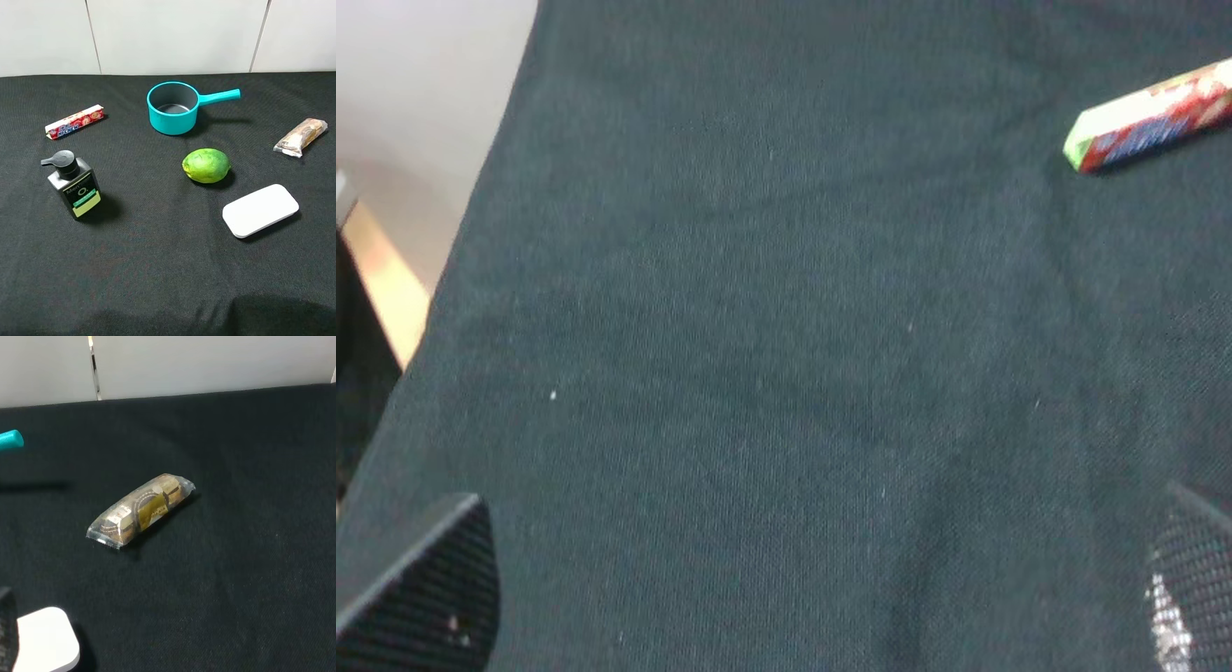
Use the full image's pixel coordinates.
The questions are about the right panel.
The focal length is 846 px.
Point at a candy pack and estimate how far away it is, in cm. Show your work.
Pixel: (1151, 123)
Endpoints: (1141, 90), (1161, 144)
Apparent size = √((1161 − 1141)² + (144 − 90)²) = 58 px
Physical size ≈ 3.3 cm
Distance = focal length × physical size / apparent size = 846 × 3.3 / 58 = 48.1 cm
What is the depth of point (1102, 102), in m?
0.493
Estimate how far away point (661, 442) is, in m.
0.383
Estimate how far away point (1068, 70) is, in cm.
50.7
